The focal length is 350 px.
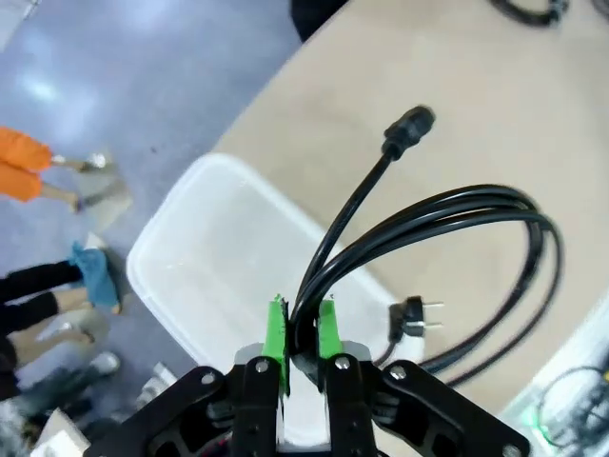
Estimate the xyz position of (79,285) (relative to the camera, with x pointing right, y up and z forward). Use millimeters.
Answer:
(-1112, -247, 1453)

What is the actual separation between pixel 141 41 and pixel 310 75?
156.0cm

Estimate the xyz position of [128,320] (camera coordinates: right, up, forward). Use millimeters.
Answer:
(-901, -439, 1594)

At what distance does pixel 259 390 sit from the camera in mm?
95

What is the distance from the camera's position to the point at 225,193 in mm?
474

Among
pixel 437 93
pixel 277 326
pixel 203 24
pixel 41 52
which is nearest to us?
pixel 277 326

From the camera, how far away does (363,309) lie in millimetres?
461

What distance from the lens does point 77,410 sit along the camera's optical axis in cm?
158.2

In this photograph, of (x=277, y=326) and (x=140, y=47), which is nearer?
(x=277, y=326)

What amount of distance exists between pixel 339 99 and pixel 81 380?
1968 mm

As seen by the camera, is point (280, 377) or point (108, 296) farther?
point (108, 296)

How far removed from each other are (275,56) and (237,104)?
271 millimetres

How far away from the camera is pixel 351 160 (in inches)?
17.82

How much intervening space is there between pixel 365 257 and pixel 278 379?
0.202 ft

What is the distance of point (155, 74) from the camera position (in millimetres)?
1475

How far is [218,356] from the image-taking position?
40.1cm

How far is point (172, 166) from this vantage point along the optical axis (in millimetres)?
1488

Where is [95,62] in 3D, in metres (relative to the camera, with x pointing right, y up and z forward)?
(-1.184, 0.988, 1.539)

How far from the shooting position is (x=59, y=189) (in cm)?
138.4

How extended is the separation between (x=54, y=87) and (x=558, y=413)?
272.2cm

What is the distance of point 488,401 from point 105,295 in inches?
66.19

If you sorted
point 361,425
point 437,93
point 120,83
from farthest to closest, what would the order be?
point 120,83 → point 437,93 → point 361,425

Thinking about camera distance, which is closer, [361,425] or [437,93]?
[361,425]
